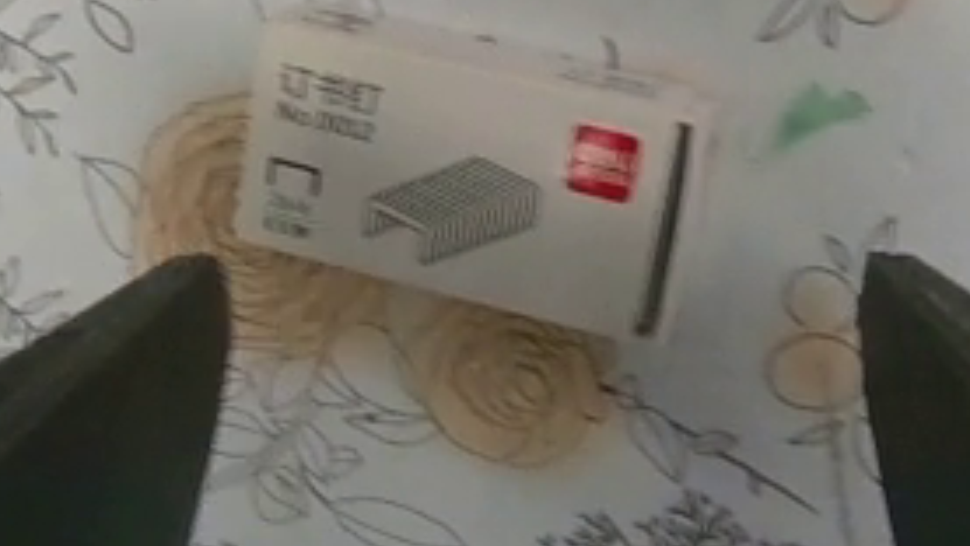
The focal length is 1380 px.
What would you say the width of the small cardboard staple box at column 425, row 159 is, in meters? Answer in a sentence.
To fit around the small cardboard staple box at column 425, row 159, the fingers should spread 0.032 meters.
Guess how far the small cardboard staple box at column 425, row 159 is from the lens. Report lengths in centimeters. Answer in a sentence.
The distance between the lens and the small cardboard staple box at column 425, row 159 is 17.2 centimeters.
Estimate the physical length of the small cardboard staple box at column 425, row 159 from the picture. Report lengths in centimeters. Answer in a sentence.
The actual length of the small cardboard staple box at column 425, row 159 is close to 5.8 centimeters.
